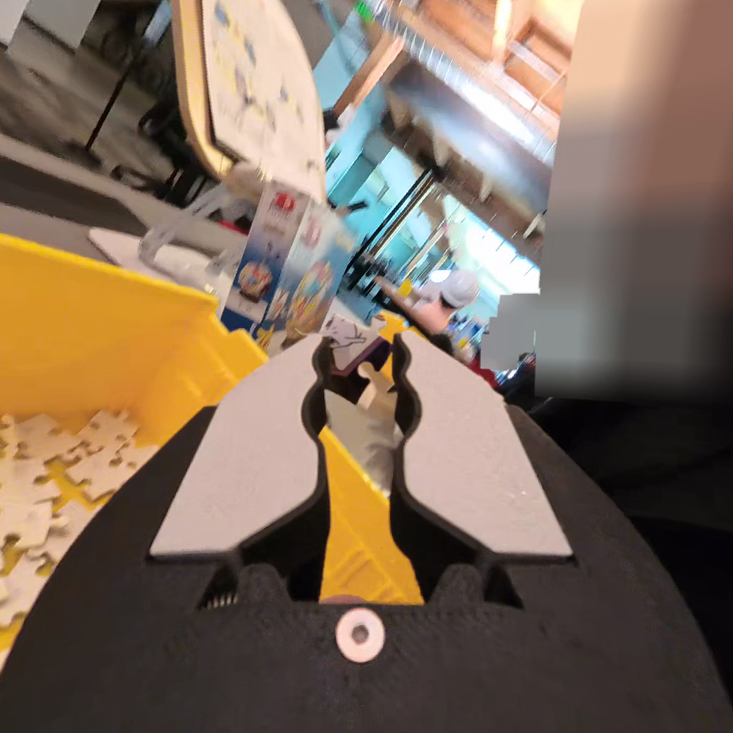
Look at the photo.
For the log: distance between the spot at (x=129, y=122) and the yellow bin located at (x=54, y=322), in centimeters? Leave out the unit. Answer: 523.4
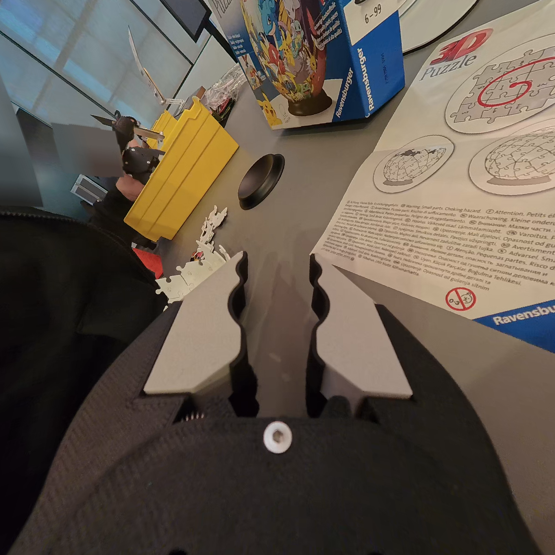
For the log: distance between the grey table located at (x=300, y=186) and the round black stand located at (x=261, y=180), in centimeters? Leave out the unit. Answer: 7.3
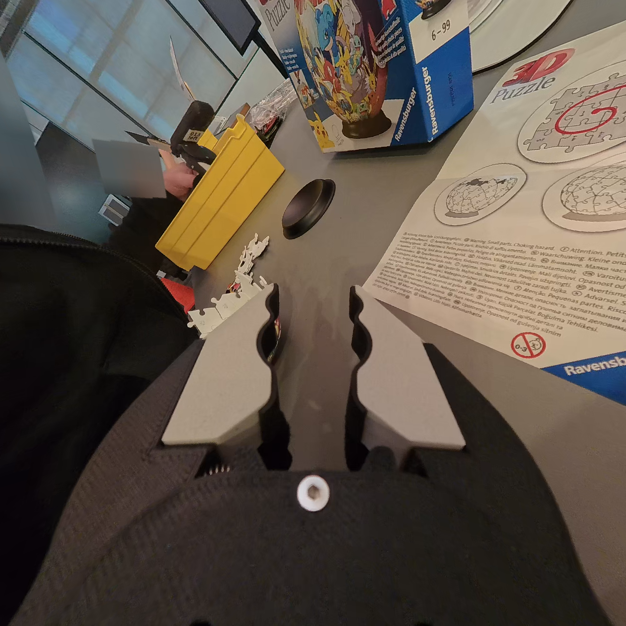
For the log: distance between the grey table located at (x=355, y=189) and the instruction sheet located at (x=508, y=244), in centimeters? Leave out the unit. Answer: 18.0
